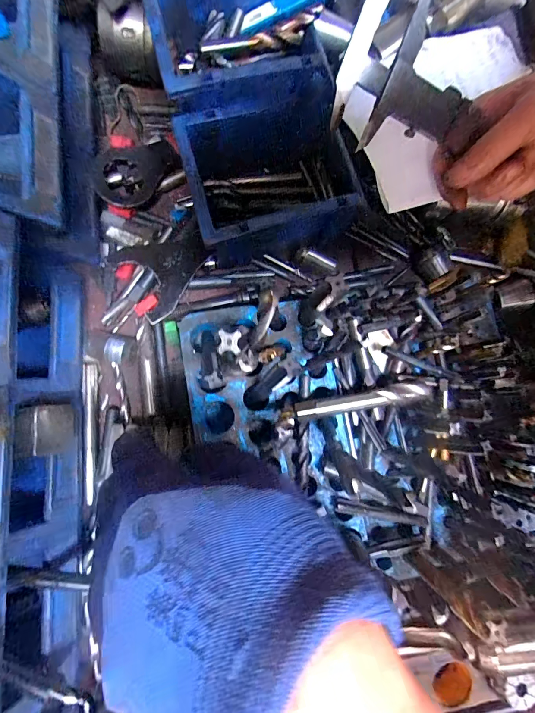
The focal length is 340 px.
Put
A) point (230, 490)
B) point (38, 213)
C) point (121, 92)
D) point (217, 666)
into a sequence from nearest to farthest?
1. point (217, 666)
2. point (230, 490)
3. point (38, 213)
4. point (121, 92)

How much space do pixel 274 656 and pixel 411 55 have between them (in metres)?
0.335

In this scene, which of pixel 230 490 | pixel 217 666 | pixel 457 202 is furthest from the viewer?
pixel 457 202

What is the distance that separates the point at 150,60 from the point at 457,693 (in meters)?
0.623

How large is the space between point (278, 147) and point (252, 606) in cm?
32.3

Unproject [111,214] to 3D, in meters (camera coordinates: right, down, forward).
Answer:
(-0.150, -0.138, 0.320)

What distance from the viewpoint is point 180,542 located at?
0.119m

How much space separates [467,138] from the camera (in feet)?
0.857

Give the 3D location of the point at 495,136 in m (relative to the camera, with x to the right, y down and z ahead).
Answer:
(0.164, -0.159, 0.244)

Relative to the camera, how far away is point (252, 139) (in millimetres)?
281

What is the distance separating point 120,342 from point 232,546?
0.231 m

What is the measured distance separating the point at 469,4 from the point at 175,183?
338 mm

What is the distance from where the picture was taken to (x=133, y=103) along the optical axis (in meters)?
0.344

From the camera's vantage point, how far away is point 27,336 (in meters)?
0.303

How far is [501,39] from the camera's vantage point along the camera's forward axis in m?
0.322

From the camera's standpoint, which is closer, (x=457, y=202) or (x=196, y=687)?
(x=196, y=687)

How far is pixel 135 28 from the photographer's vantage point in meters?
0.300

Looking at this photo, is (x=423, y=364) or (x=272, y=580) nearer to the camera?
(x=272, y=580)

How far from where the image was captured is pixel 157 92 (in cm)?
35.3

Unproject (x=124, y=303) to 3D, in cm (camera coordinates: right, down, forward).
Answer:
(-13.4, -5.0, 31.7)

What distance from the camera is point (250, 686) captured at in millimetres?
93

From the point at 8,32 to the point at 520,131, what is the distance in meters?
0.416

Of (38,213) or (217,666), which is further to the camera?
(38,213)
